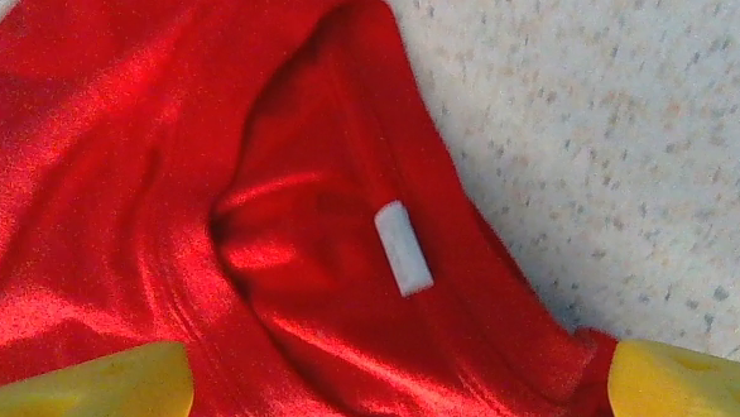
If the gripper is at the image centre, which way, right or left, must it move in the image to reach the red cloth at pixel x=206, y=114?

Left.

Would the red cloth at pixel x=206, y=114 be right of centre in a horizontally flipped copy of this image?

Yes.

